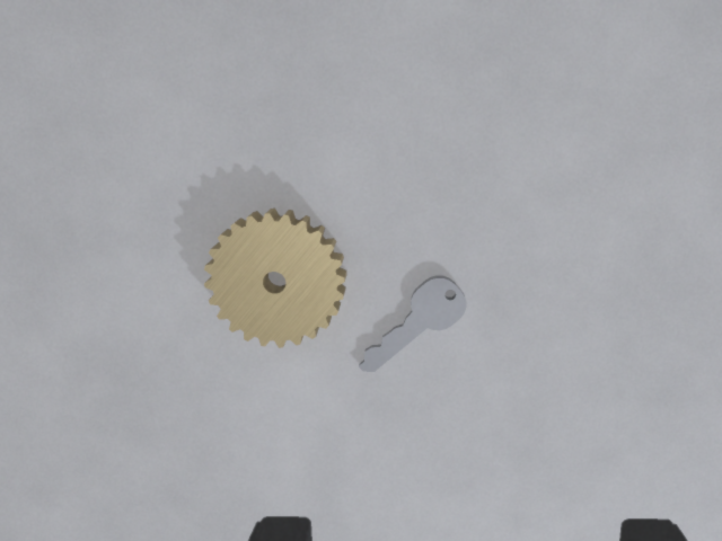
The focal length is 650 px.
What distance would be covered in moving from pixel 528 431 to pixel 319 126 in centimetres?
13.7

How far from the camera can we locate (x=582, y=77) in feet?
0.690

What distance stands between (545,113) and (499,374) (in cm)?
9.6

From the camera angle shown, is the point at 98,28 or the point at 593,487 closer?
the point at 98,28

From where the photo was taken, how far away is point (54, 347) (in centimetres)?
25.0

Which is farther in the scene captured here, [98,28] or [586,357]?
[586,357]

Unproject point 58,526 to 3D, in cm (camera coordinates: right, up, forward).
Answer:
(-12.2, -10.4, 27.2)

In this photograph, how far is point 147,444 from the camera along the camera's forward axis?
25.9cm

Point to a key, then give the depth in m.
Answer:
(419, 319), 0.234 m

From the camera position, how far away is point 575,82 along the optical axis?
211 mm

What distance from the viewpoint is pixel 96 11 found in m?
0.215

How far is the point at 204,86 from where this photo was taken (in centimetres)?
21.9

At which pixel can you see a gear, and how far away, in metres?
[282, 255], 0.224 metres

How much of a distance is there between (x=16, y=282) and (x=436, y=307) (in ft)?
0.496

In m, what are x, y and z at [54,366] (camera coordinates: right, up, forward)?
(-0.114, -0.036, 0.252)

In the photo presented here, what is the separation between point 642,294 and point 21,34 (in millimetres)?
227

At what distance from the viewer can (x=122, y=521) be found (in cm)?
27.0

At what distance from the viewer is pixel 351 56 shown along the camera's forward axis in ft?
0.701
